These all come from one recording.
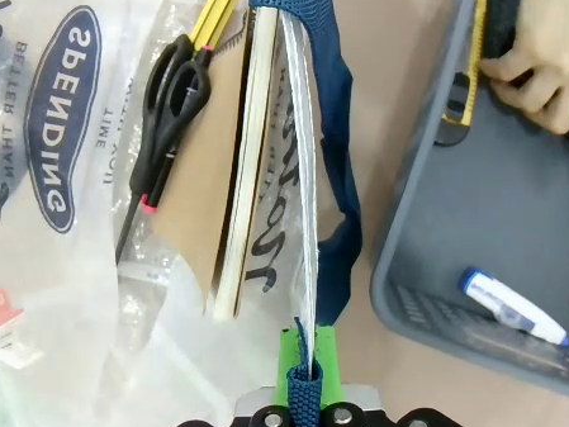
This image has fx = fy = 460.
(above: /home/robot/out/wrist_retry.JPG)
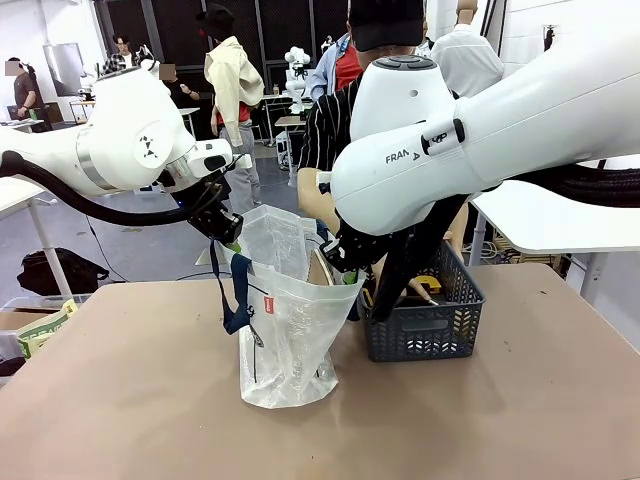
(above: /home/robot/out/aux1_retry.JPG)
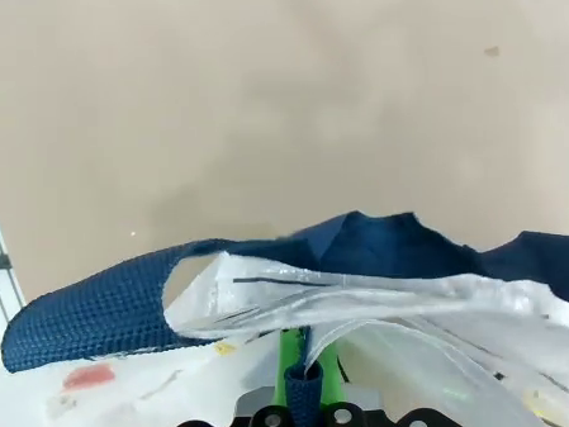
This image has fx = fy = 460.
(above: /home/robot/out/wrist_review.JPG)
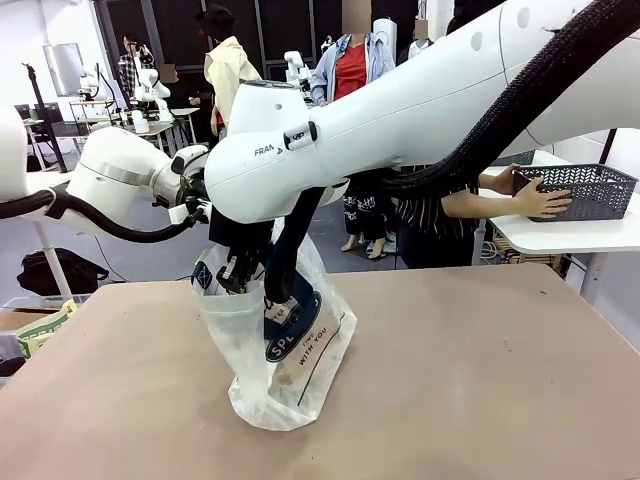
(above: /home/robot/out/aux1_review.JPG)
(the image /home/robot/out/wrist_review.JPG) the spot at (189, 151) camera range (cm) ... 31.9
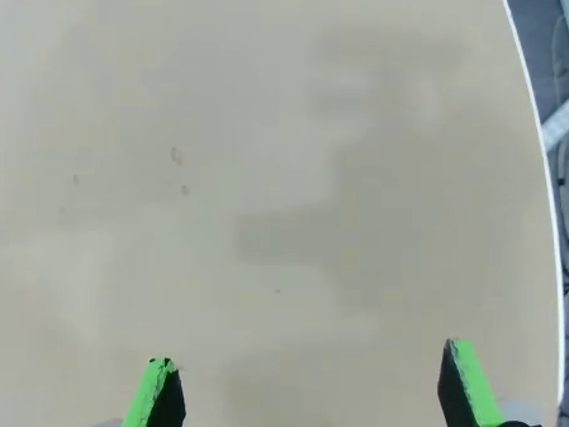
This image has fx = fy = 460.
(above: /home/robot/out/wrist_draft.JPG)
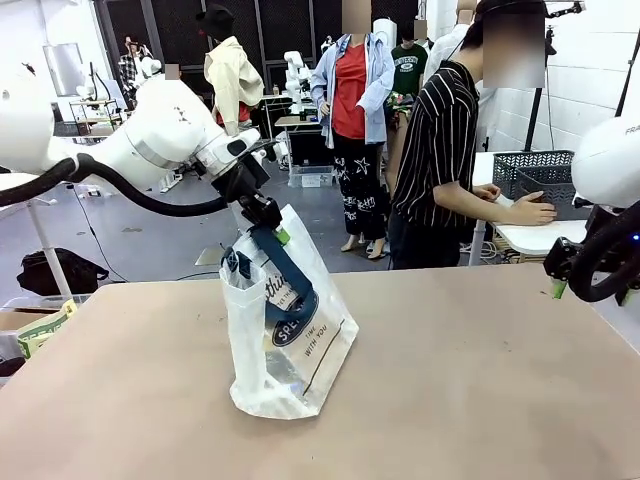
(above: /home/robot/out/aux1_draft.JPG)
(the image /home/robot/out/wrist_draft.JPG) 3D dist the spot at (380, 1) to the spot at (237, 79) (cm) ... 9.7
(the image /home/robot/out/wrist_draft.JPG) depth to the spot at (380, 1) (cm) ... 24.6
